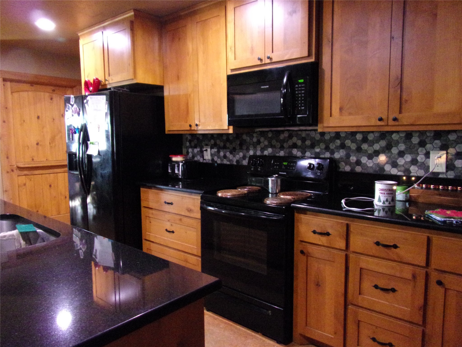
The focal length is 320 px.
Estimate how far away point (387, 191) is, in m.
1.949
